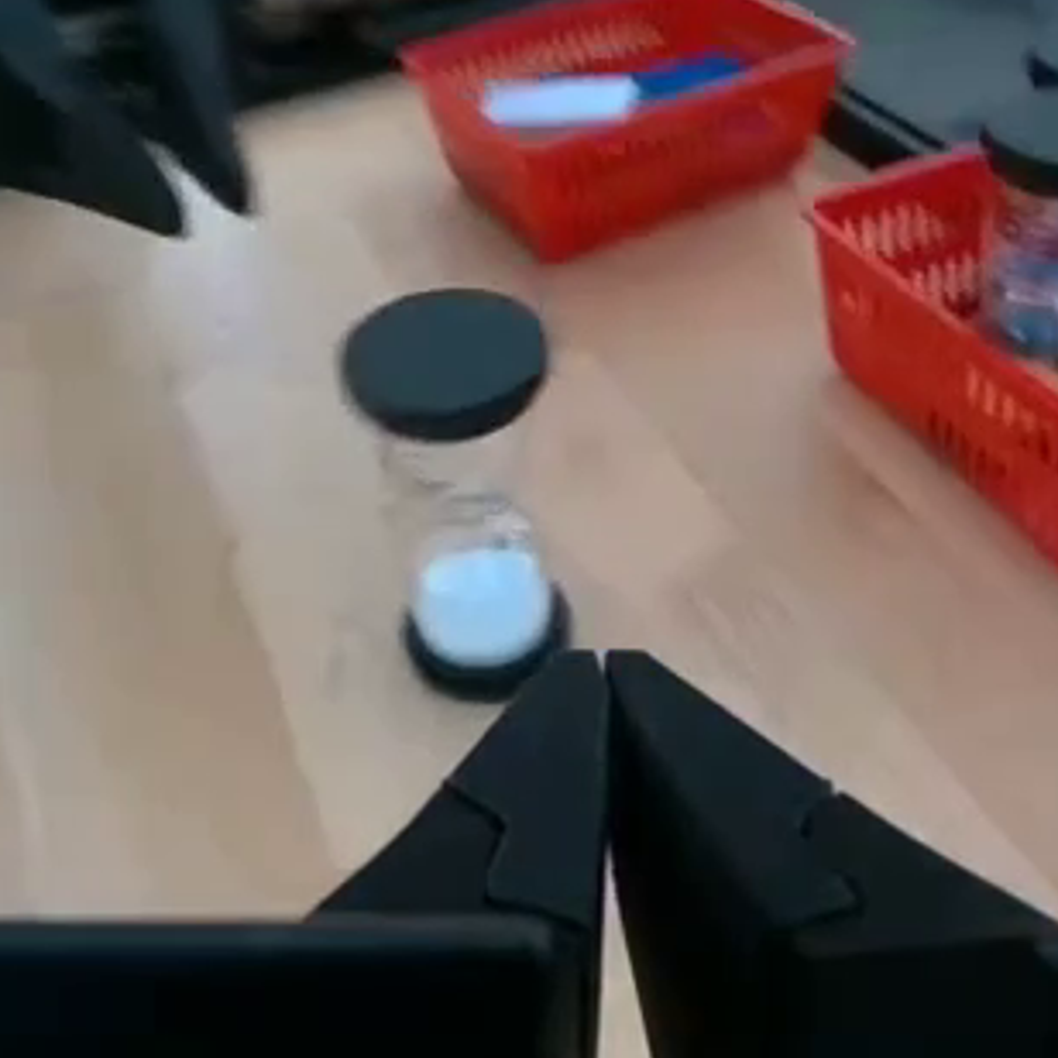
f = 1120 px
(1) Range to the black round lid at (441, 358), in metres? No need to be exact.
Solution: 0.23 metres or so.
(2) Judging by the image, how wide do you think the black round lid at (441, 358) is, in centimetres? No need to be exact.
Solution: Approximately 4 centimetres.
